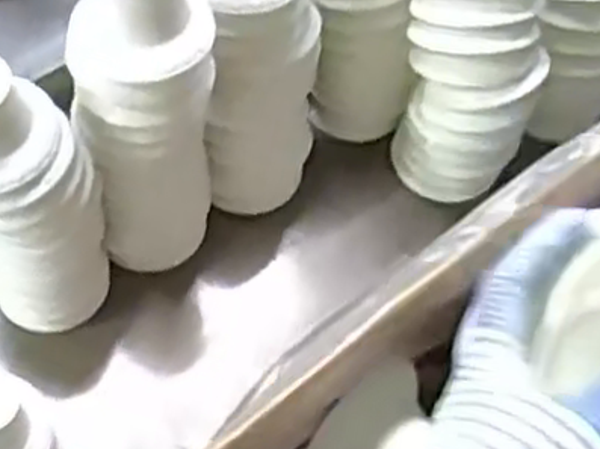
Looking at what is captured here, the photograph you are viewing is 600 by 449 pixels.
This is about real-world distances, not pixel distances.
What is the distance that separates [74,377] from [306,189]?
0.883 ft

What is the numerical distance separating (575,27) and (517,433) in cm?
55.9

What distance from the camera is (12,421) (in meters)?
0.684

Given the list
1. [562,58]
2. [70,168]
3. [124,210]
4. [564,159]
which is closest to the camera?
[564,159]

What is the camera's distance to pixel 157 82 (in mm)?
696

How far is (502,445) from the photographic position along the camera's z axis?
372mm

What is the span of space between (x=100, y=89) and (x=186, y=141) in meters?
0.089

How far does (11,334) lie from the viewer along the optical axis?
0.848 meters

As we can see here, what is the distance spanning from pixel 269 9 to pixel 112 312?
0.955ft

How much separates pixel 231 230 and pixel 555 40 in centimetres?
30.8

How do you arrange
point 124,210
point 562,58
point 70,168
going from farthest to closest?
point 562,58 → point 124,210 → point 70,168

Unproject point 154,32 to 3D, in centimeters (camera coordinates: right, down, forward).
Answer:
(-9.6, -12.6, 68.1)

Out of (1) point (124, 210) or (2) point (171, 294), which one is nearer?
(1) point (124, 210)

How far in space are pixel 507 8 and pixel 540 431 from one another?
0.507m

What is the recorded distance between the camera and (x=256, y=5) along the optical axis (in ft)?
2.487

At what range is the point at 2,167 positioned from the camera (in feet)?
2.221

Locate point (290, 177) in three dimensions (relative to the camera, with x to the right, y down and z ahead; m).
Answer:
(-0.009, -0.041, 0.916)

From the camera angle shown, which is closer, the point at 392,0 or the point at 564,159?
the point at 564,159

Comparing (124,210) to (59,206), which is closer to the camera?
(59,206)

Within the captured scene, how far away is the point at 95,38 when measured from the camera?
27.20 inches

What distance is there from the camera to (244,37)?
0.740m

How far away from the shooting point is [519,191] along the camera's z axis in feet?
1.773

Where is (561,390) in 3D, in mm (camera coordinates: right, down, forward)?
(93, 60, 377)
